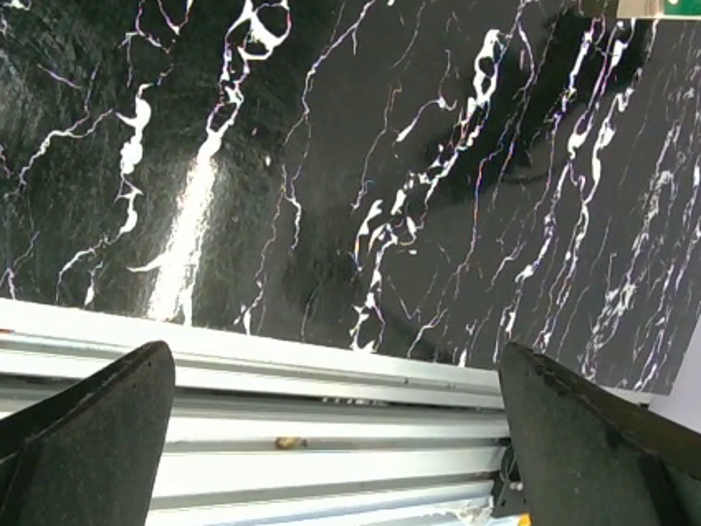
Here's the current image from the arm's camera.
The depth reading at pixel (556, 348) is 54 cm.
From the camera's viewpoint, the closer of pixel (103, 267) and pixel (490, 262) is pixel (103, 267).
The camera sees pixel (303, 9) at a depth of 28 cm.
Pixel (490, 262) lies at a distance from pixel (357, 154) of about 15 cm.
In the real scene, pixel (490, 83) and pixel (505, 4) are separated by 5 cm, point to point.
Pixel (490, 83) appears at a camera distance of 39 cm.
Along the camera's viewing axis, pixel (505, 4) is 38 cm out.
